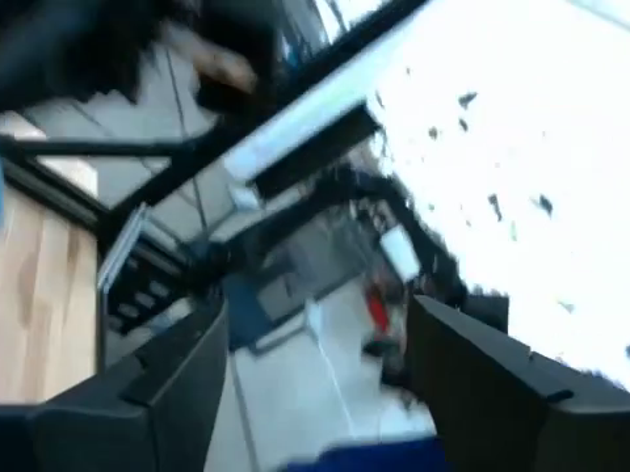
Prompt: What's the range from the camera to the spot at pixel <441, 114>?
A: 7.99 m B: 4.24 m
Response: B

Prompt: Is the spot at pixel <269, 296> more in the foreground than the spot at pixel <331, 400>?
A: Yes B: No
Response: A

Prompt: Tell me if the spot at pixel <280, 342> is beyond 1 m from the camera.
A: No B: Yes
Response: B

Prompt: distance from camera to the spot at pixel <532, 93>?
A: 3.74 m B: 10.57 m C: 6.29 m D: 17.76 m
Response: A

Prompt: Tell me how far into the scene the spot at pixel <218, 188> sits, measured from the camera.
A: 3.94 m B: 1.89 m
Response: A

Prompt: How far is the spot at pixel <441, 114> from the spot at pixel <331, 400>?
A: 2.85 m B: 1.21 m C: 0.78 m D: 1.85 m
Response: A

